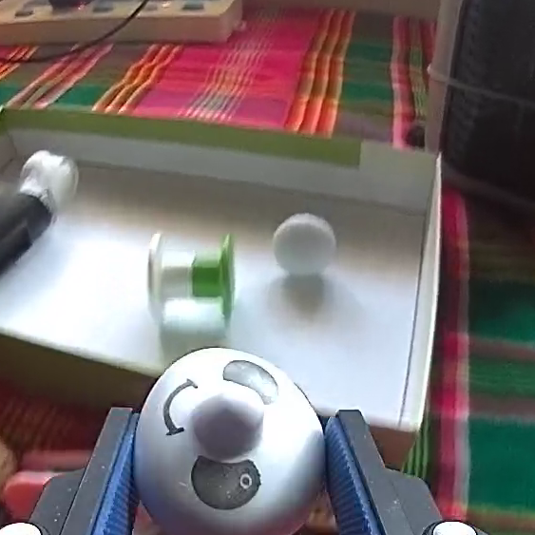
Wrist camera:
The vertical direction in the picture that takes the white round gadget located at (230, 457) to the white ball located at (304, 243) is up.
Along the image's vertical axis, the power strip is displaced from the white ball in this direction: up.
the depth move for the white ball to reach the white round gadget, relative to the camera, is closer
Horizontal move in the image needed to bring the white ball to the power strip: left.
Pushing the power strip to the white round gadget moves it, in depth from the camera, closer
